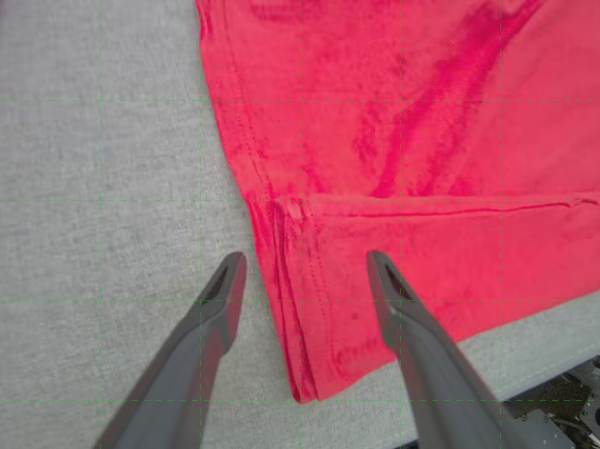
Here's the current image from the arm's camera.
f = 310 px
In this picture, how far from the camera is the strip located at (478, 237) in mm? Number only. 163
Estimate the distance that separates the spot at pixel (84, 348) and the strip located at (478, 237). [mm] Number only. 197
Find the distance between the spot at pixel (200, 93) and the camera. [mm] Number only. 161
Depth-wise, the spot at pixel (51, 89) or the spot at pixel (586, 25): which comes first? spot at pixel (51, 89)
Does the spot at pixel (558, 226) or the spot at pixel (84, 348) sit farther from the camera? spot at pixel (558, 226)
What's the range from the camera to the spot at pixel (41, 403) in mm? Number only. 131
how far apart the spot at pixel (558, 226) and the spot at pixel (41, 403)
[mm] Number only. 276
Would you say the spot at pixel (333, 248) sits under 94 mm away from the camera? No.
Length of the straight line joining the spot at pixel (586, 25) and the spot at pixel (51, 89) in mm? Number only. 346
